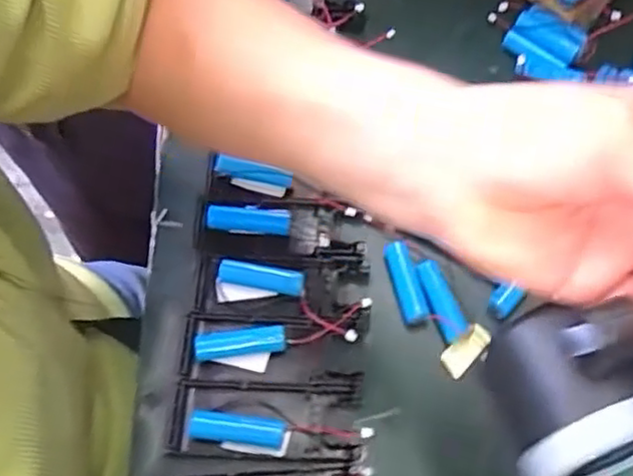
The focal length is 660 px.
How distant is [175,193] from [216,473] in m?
0.174

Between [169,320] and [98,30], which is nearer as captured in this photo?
[98,30]

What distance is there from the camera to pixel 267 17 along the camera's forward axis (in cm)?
30.6

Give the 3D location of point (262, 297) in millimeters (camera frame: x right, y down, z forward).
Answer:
(-32, 35, 397)

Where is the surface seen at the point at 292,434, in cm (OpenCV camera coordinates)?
(-1.3, 10.7, 36.2)

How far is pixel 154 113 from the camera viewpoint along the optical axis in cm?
35.6

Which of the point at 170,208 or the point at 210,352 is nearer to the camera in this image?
the point at 210,352

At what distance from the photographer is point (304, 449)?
1.172 ft

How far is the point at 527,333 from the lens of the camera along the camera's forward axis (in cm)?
24.2

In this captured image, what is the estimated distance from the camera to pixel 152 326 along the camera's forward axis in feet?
1.265

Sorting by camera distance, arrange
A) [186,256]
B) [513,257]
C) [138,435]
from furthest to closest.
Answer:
[186,256], [138,435], [513,257]

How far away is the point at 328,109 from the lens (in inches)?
10.01

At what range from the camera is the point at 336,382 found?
1.218ft

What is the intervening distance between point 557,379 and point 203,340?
20.0 centimetres

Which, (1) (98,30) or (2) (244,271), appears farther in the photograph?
(2) (244,271)

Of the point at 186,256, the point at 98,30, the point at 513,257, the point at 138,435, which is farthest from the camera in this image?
the point at 186,256

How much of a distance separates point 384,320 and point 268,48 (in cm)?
18.3

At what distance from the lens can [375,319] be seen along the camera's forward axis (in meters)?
0.403

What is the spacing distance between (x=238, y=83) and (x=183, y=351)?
15.7 cm

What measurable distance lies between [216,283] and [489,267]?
0.205 meters

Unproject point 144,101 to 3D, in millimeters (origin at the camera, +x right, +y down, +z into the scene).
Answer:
(-91, -72, 355)

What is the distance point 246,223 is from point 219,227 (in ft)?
0.057

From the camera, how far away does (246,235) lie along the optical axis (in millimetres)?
413
